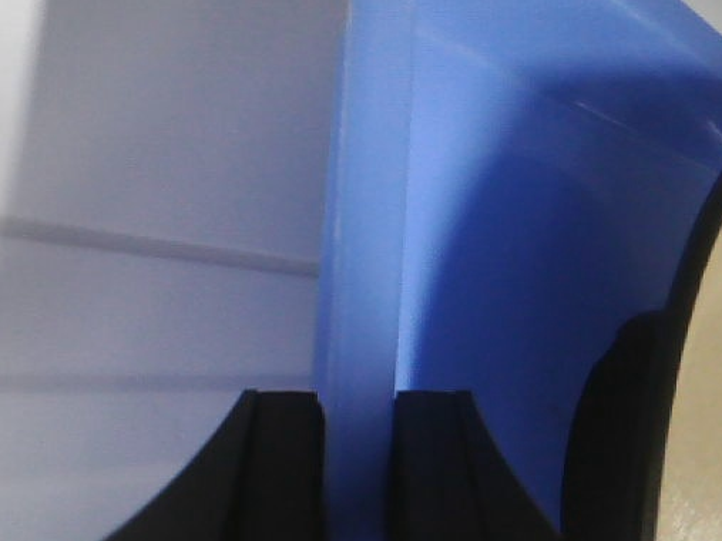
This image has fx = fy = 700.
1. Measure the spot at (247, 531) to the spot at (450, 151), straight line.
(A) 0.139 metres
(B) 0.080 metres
(A)
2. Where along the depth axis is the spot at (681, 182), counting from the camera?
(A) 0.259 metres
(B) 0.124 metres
(A)
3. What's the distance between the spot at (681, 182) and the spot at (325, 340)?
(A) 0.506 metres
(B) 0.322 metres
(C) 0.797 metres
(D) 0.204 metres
(D)
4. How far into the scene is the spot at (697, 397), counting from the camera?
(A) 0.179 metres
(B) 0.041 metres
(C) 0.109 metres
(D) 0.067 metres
(A)
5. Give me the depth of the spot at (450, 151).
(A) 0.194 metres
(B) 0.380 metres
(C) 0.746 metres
(A)
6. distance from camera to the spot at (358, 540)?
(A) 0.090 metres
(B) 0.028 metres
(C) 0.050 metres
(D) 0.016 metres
(A)
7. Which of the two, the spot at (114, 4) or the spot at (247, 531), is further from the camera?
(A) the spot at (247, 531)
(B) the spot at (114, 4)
(B)
